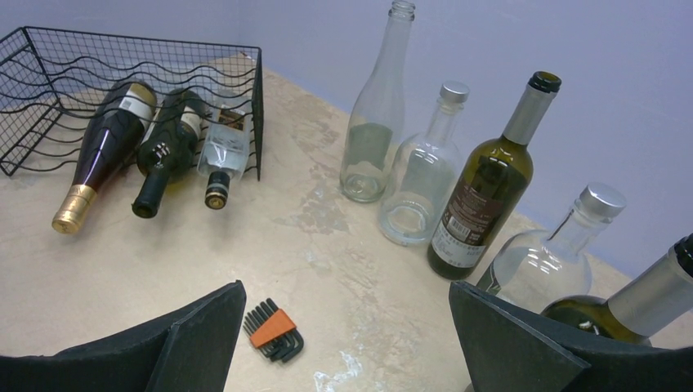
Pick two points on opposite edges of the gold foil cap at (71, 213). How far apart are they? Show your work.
Actual size ≈ 6.8 cm
Edges: (61, 232), (87, 185)
Size in the image = √((87 - 61)² + (232 - 185)²) = 54 px
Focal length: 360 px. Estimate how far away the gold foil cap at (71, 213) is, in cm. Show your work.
Depth = focal length × actual size / size in the image = 360 × 6.8 / 54 = 45.3 cm
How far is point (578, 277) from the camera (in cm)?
34.3
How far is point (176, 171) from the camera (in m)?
0.52
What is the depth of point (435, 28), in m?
0.61
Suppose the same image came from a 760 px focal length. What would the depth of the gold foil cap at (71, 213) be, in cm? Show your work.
Depth = focal length × actual size / size in the image = 760 × 6.8 / 54 = 95.7 cm
